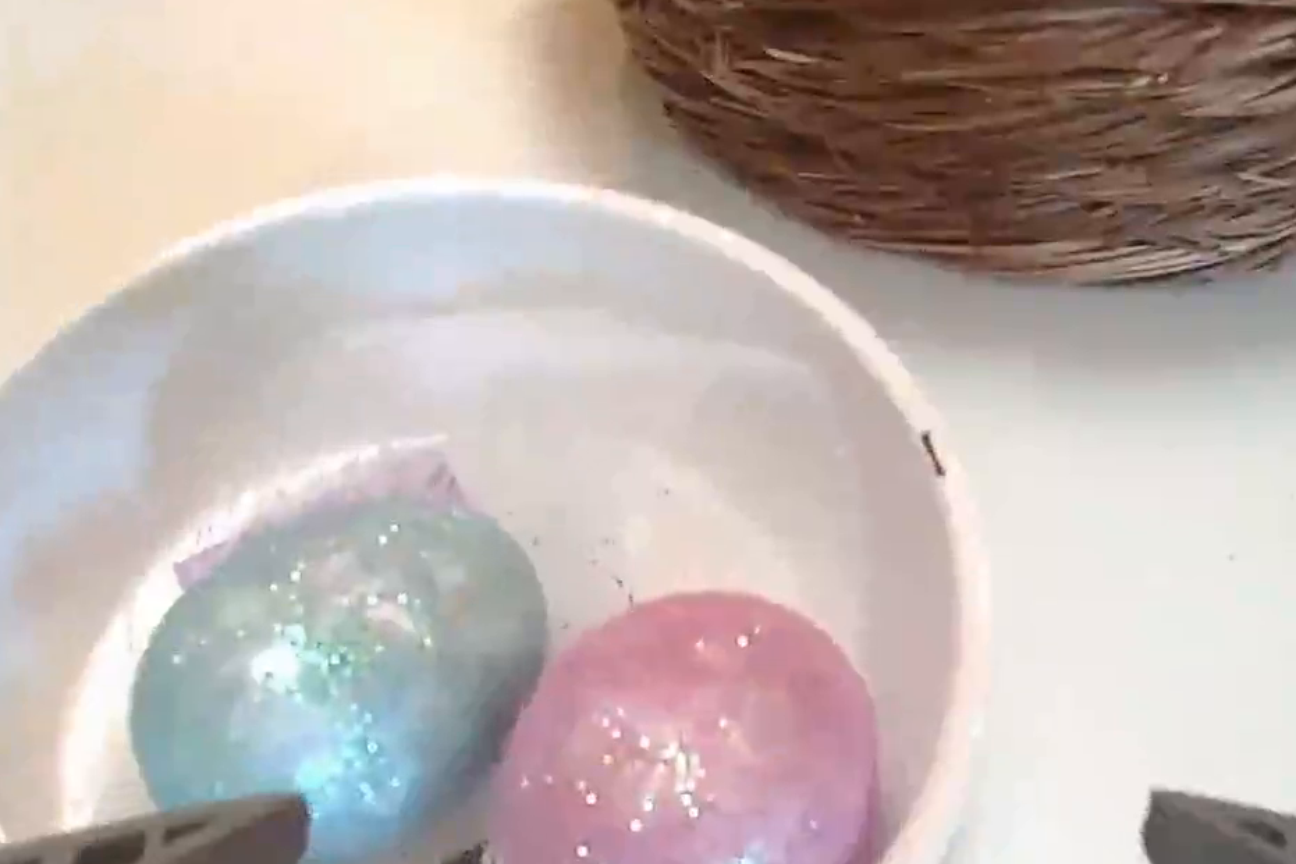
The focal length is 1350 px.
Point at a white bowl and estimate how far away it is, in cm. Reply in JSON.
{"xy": [631, 380], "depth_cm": 20.6}
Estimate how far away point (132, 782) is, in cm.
18.2
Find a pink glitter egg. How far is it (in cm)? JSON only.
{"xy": [680, 811], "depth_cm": 13.4}
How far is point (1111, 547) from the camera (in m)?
0.226
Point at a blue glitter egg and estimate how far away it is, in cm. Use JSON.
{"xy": [345, 667], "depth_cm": 14.7}
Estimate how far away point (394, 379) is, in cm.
21.1
